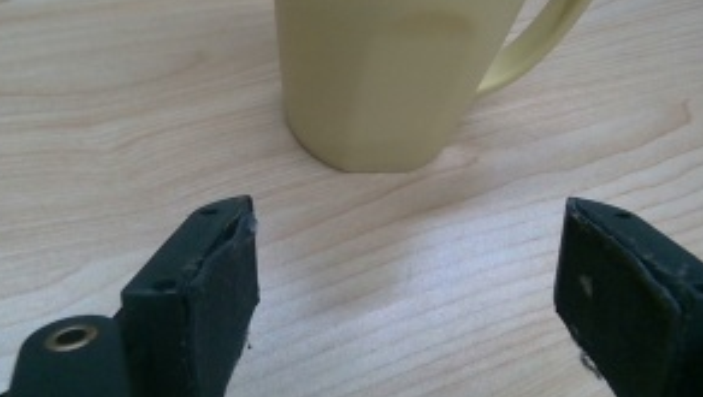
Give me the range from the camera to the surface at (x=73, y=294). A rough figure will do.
6in.

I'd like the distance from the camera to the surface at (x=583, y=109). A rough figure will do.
10in.

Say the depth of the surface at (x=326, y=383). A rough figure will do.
6in.

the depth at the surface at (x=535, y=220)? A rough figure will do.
8in.

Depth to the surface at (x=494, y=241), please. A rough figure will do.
8in.

